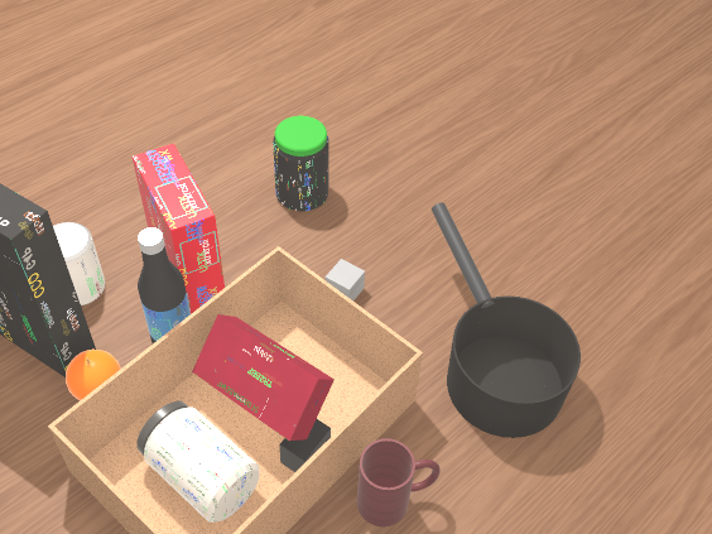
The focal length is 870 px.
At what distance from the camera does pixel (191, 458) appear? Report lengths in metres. 1.04
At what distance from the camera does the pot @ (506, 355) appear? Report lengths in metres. 1.25
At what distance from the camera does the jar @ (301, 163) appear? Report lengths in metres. 1.33
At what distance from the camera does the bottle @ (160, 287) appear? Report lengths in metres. 1.12
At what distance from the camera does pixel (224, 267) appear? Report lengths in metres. 1.34
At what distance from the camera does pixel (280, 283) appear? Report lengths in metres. 1.27
